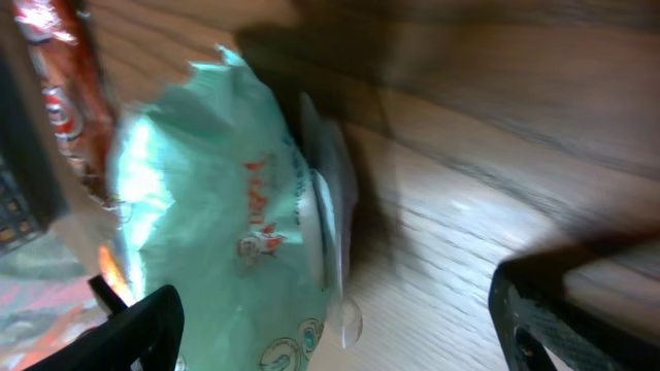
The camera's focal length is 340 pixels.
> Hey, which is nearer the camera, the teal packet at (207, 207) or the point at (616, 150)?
point at (616, 150)
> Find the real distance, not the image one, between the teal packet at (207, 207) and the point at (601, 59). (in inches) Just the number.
3.8
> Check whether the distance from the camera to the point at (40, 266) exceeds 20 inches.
yep
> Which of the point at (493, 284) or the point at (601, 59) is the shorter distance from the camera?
point at (601, 59)
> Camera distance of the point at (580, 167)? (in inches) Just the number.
2.7
